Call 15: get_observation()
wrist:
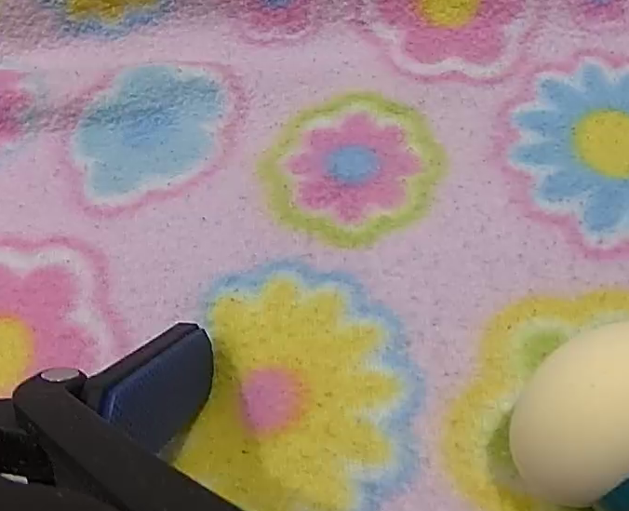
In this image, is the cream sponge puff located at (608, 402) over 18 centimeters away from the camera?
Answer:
no
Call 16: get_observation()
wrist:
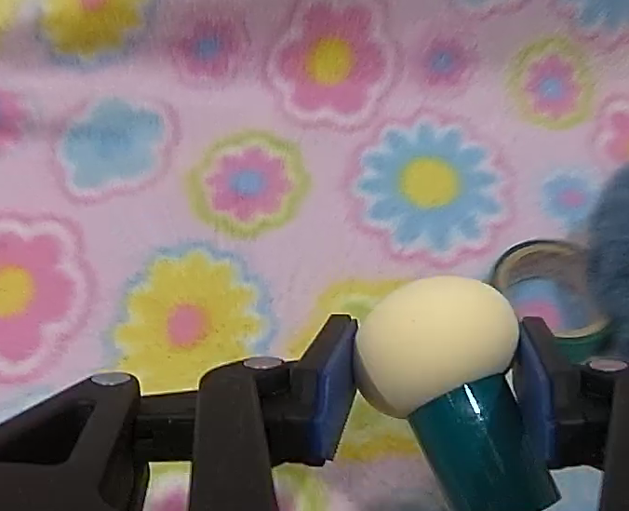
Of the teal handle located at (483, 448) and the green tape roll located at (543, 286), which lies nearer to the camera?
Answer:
the teal handle
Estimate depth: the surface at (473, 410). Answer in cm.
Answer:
13.0 centimeters
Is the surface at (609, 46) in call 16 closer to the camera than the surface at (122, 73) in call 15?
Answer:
no
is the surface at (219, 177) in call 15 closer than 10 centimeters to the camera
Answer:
no
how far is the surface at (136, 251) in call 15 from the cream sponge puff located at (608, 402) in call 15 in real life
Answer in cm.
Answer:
11.7 centimeters
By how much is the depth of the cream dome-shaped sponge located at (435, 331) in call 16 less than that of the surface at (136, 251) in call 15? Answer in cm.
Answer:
3.8 centimeters
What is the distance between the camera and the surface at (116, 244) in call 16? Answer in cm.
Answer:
25.9 centimeters
